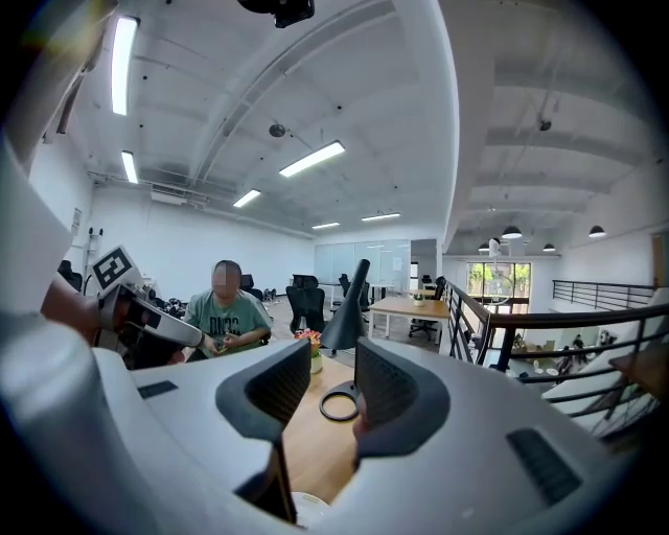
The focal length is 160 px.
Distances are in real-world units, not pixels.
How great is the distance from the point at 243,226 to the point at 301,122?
388.2cm

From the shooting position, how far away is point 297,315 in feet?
6.157

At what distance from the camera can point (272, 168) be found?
10.995 ft

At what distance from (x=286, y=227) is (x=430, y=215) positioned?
5027 mm

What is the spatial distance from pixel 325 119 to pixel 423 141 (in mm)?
1793

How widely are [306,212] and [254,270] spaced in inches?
120.17

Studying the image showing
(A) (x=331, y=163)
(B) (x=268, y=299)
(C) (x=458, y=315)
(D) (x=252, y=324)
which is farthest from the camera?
(B) (x=268, y=299)

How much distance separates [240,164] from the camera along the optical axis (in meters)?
3.029

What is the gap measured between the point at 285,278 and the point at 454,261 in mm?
6153

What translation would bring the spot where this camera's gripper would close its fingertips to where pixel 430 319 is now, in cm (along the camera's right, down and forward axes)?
(108.8, 58.4, 148.9)

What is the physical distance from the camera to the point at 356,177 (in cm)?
370.7

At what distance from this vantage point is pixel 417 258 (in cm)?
489.7

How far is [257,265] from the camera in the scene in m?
5.172

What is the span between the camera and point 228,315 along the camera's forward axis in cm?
92.7

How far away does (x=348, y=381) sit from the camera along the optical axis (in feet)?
1.837

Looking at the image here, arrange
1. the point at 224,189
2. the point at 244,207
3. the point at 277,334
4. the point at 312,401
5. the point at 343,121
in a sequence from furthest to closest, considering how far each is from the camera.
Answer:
the point at 244,207 → the point at 224,189 → the point at 277,334 → the point at 343,121 → the point at 312,401

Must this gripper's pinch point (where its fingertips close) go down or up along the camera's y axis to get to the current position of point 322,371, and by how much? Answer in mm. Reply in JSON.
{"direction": "down", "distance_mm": 453}

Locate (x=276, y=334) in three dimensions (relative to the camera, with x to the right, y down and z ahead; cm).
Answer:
(-112.3, 134.0, 271.2)

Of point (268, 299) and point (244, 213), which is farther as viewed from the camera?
point (268, 299)

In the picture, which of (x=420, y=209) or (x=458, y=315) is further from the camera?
(x=420, y=209)

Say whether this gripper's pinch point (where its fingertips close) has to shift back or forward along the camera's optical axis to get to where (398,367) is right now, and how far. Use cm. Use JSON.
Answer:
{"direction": "back", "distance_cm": 4.4}

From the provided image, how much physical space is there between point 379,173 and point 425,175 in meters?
1.132

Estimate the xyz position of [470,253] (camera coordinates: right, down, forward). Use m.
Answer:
(4.605, -0.360, 4.396)

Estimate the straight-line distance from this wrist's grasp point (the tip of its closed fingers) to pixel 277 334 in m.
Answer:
3.134

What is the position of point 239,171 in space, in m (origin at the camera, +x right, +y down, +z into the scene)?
(-2.449, -2.349, 3.302)

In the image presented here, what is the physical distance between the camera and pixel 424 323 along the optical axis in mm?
2762

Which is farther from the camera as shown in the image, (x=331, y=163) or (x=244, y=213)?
(x=244, y=213)
